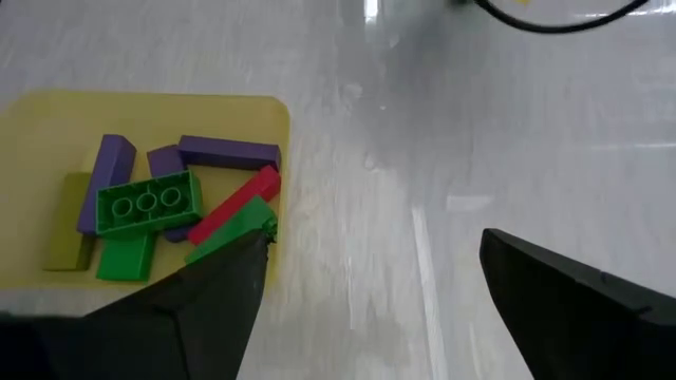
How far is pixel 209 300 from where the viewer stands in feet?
0.236

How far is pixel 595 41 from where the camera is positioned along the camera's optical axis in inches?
13.96

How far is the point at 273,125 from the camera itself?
24.9 centimetres

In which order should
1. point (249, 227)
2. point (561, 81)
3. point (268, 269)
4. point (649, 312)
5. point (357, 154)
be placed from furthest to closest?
point (561, 81) → point (357, 154) → point (268, 269) → point (249, 227) → point (649, 312)

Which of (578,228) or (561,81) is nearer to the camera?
(578,228)

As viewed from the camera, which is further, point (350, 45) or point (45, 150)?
point (350, 45)

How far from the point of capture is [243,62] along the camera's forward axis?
33.4 cm

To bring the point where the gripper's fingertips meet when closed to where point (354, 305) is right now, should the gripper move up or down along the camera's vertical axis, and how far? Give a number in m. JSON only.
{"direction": "down", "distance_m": 0.066}

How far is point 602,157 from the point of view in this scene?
0.306m

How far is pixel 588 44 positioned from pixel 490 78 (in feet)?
0.389

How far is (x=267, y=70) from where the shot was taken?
33.2cm

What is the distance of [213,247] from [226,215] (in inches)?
0.95

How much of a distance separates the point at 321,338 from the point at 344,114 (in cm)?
18.8

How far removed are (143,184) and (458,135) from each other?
0.258 meters

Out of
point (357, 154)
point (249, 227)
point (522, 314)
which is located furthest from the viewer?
point (357, 154)

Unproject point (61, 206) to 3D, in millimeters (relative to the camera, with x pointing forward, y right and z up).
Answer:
(261, -208, -11)

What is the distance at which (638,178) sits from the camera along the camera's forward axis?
11.79 inches

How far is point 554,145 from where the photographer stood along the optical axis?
30.9cm

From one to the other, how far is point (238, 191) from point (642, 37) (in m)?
0.434

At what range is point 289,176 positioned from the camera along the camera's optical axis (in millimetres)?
292

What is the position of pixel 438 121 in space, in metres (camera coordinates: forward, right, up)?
(0.315, 0.093, 0.063)

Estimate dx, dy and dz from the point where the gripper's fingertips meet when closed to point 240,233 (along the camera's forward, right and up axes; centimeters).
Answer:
(12.5, -7.6, -1.0)

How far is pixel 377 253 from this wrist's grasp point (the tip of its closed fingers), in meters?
0.166

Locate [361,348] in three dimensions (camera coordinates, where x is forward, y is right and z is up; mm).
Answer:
(246, 18, -112)

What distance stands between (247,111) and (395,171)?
13.1 cm

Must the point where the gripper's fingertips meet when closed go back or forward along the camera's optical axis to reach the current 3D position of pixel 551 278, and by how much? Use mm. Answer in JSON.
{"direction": "back", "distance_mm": 34}
